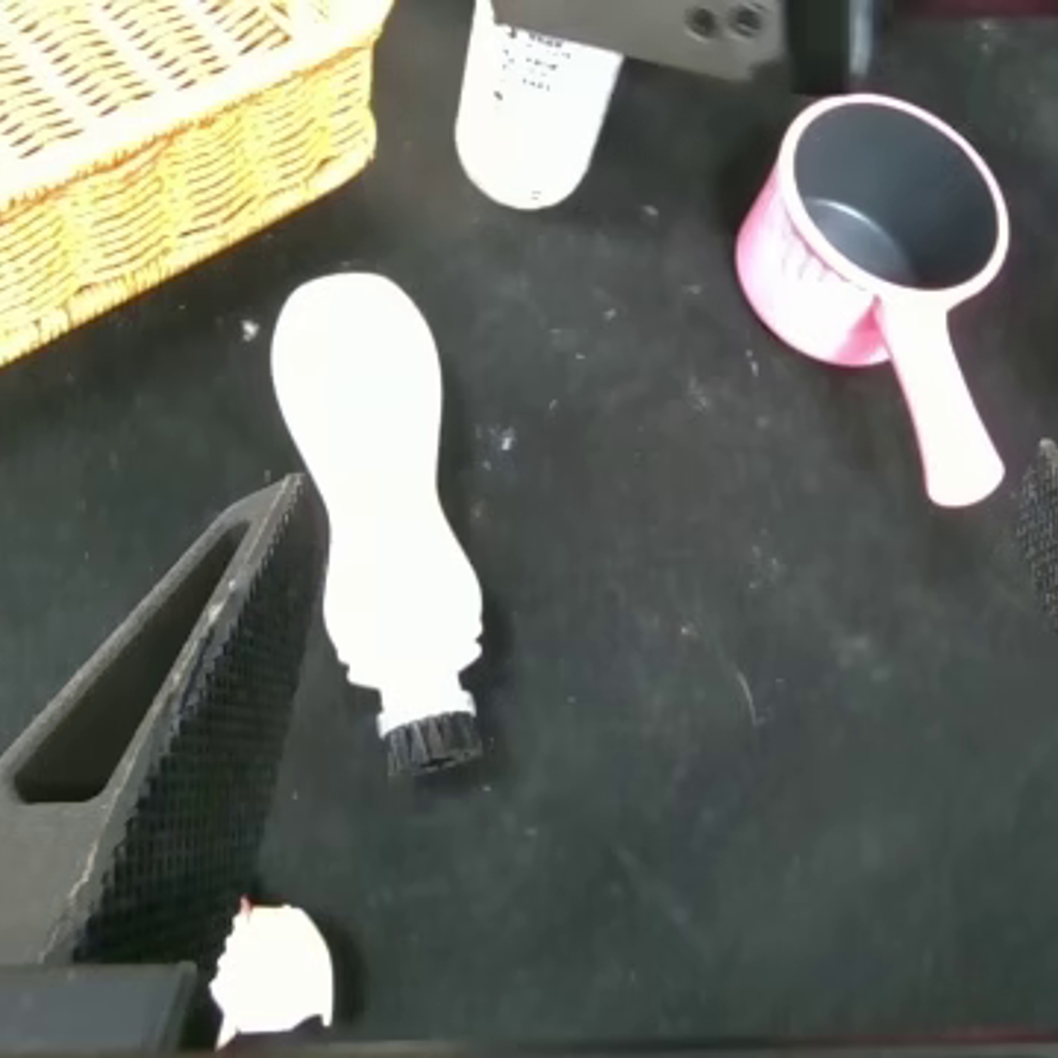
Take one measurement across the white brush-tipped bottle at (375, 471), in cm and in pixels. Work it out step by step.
Real size ≈ 14.6 cm
Endpoints: (337, 278), (435, 768)
Apparent size = √((435 − 337)² + (768 − 278)²) = 500 px
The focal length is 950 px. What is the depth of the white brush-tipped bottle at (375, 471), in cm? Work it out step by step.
Distance = focal length × real size / apparent size = 950 × 14.6 / 500 = 27.7 cm
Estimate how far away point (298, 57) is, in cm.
27.5
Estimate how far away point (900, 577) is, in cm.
33.4
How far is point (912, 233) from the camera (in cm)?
36.7
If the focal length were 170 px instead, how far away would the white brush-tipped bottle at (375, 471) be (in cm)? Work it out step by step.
Distance = focal length × real size / apparent size = 170 × 14.6 / 500 = 5.0 cm
